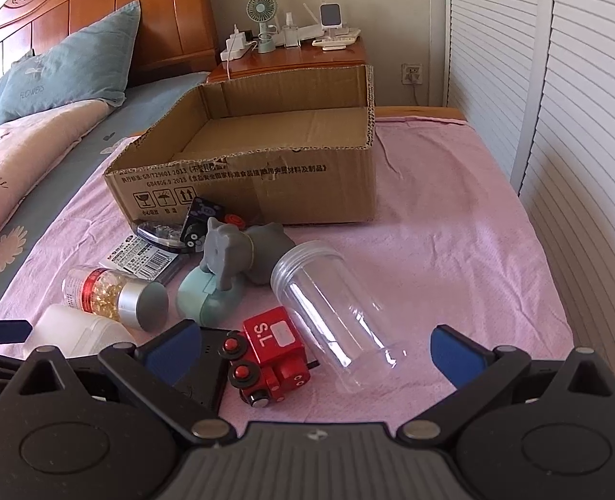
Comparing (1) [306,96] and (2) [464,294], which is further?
(1) [306,96]

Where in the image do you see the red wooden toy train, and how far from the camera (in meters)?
(274,357), 0.201 meters

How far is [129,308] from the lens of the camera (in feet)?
0.75

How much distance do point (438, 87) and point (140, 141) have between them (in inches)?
49.98

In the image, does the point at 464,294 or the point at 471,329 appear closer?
the point at 471,329

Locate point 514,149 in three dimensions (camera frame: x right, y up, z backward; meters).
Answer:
(0.485, 0.234, -0.714)

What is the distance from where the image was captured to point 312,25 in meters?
1.12

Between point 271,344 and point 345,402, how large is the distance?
0.06m

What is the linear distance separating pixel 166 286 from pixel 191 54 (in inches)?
42.64

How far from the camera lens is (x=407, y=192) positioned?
33.9cm

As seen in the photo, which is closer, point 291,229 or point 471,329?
point 471,329

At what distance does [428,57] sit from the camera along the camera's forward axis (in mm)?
1202

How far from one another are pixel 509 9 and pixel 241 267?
0.82 metres

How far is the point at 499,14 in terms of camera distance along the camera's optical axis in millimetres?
638

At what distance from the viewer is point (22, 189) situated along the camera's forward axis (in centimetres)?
62.9

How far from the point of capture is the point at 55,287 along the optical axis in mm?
309

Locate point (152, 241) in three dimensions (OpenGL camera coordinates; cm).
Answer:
(-14.1, 0.7, -30.4)

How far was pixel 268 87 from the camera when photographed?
1.521ft
